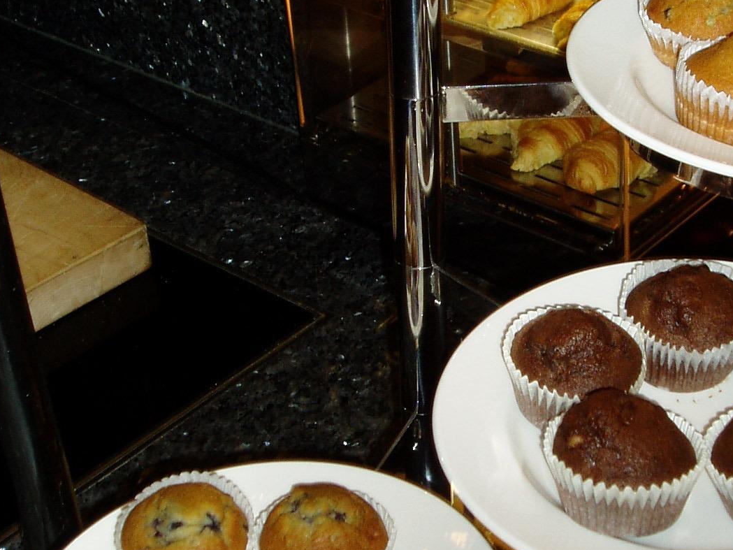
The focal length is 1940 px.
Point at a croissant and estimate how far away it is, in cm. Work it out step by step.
Location: (549, 138)
Opposite edges: (512, 156), (597, 117)
Apparent size = √((597 - 512)² + (156 - 117)²) = 94 px
True size ≈ 7.8 cm
Depth = focal length · true size / apparent size = 1940 · 7.8 / 94 = 161.0 cm
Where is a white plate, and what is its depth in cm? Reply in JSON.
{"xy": [704, 522], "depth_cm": 97.4}
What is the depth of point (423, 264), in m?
1.096
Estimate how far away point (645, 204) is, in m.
1.530
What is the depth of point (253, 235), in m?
1.506
